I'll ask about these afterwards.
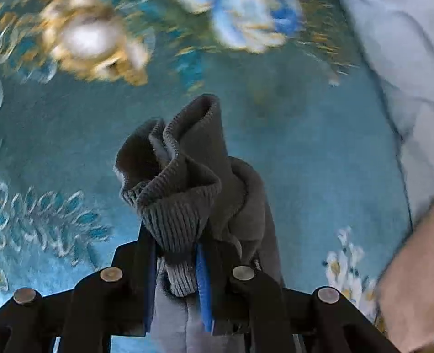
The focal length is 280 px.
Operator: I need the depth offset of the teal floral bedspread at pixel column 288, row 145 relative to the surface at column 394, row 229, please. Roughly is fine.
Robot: -13 centimeters
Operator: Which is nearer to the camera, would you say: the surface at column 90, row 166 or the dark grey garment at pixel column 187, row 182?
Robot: The dark grey garment at pixel column 187, row 182
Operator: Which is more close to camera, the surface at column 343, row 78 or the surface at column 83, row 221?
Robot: The surface at column 83, row 221
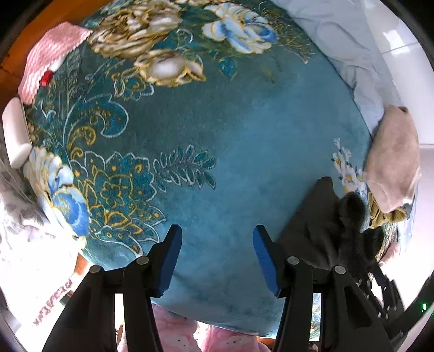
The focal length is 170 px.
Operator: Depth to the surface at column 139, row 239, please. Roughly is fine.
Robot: 22 centimeters
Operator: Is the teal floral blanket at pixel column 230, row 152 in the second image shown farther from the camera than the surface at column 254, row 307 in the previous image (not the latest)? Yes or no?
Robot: Yes
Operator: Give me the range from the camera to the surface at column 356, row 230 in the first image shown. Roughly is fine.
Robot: 40 centimeters
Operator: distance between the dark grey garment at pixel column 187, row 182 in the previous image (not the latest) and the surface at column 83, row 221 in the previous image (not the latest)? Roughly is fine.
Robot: 16 centimeters
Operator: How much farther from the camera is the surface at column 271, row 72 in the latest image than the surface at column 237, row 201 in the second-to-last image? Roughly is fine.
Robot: 12 centimeters
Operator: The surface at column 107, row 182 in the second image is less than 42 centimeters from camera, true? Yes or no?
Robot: Yes
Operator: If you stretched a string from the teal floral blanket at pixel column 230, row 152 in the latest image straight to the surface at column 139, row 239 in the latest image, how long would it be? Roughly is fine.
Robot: 19 centimeters
